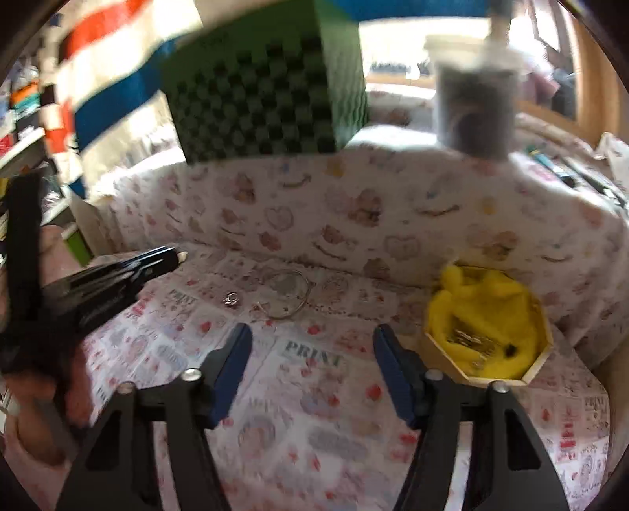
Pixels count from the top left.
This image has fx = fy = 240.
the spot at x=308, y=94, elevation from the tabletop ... 18.5 centimetres
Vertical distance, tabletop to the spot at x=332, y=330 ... 0.0 centimetres
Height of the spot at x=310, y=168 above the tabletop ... 11.9 centimetres
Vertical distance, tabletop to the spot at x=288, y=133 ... 15.6 centimetres
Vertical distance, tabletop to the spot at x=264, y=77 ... 20.5 centimetres
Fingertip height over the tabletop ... 7.4 centimetres
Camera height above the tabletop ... 18.5 centimetres
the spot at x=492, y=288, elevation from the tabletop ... 4.3 centimetres
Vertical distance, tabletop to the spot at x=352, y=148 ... 13.8 centimetres
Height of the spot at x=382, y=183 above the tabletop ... 11.1 centimetres
